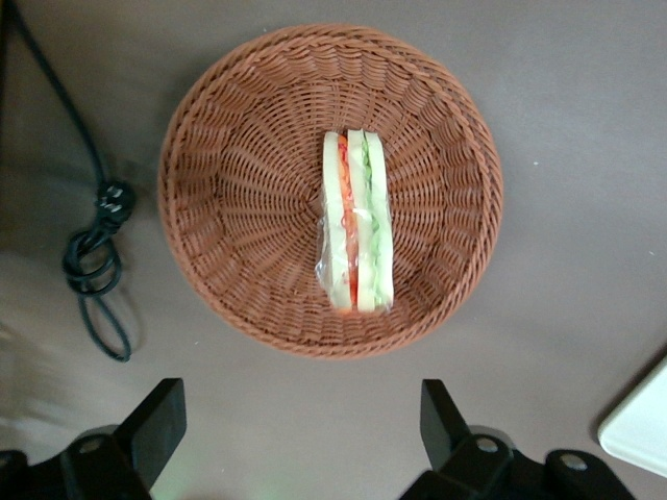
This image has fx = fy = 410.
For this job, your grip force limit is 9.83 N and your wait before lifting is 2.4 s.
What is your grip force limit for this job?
9.83 N
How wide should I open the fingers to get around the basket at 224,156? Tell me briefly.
288 mm, roughly.
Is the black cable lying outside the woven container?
Yes, it's outside.
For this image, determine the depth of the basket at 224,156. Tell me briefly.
Its depth is about 376 mm.
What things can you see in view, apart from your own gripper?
A basket, a wrapped sandwich, a black cable and part of a white object.
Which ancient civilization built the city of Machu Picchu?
The Inca
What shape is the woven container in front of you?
The woven container is round.
